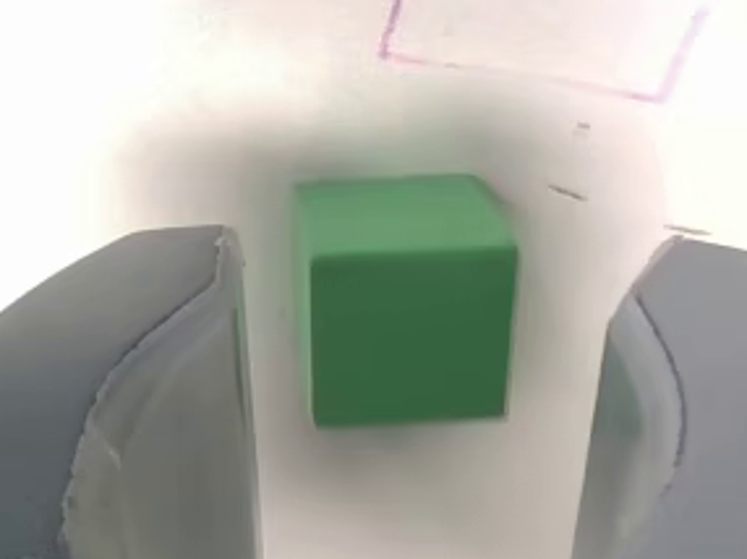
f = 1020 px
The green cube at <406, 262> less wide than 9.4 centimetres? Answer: Yes
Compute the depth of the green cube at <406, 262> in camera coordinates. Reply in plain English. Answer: The depth is 19.2 centimetres.
